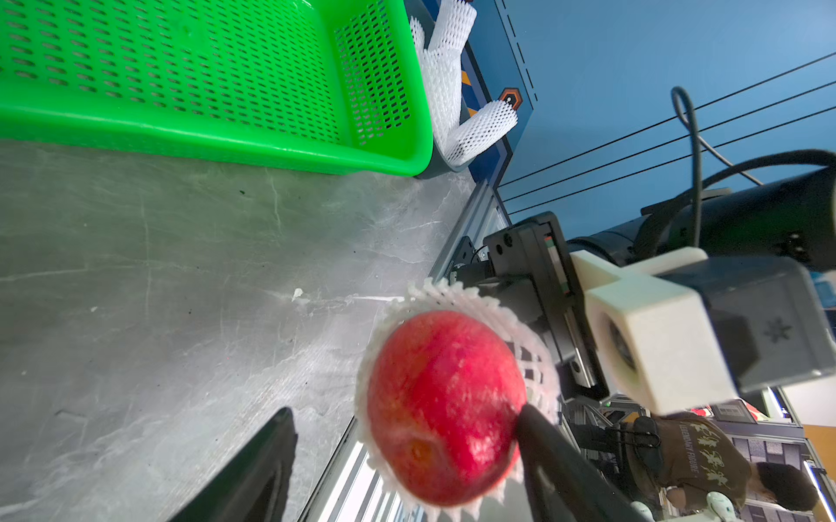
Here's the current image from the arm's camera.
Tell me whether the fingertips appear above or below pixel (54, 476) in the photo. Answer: Above
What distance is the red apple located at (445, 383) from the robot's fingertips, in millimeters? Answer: About 19 millimeters
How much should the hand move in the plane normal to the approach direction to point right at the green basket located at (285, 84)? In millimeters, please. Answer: 125 millimeters left, 100 millimeters up
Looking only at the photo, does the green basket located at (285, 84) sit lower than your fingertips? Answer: No
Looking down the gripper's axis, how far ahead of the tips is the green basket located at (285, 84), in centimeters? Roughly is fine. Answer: About 28 centimeters
